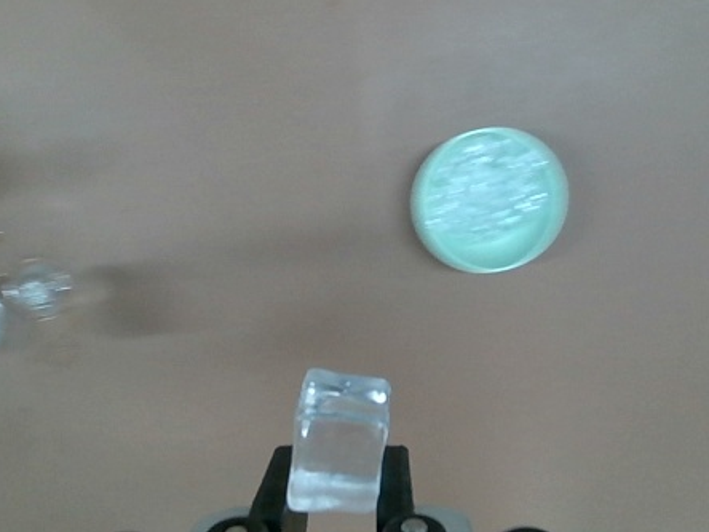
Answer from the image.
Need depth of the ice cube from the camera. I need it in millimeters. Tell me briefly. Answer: The estimated depth of the ice cube from the camera is 143 millimeters.
